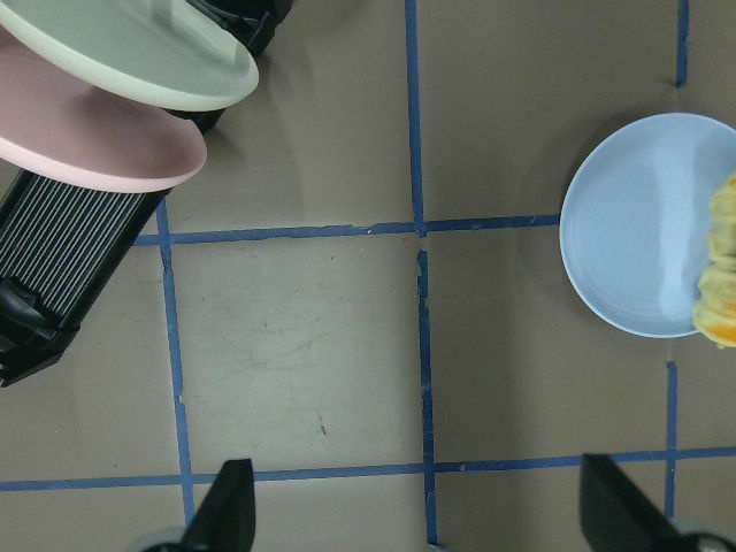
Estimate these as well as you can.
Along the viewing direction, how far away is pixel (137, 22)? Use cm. That's 38.6 cm.
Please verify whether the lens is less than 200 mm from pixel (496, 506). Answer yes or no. No
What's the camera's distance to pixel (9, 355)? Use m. 0.449 m.
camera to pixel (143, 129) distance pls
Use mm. Looks like 426 mm.
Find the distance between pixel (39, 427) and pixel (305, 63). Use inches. About 17.2 in, straight-line.
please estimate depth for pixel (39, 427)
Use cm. That's 52.5 cm.
